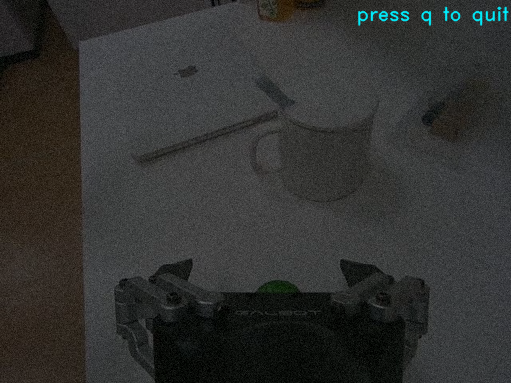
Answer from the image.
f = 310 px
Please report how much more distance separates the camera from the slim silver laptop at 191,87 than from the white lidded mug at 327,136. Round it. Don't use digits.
Eight inches
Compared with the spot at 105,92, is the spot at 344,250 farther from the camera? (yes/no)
No
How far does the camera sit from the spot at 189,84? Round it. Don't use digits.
Eighteen inches
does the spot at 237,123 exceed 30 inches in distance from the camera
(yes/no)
No
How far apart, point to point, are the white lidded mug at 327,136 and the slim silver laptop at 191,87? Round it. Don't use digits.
Ten inches
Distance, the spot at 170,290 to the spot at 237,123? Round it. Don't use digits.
Eleven inches
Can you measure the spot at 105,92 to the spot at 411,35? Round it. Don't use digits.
Twenty inches
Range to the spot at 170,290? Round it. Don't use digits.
Six inches
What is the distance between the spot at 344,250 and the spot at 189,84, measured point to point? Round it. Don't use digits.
Thirteen inches
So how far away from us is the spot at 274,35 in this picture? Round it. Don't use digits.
Twenty-two inches
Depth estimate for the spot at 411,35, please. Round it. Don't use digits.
Twenty inches
